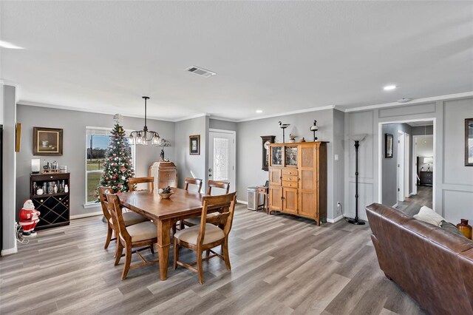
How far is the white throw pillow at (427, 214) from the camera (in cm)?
278.1
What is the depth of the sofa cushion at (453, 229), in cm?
268.0
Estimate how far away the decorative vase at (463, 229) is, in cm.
291.2
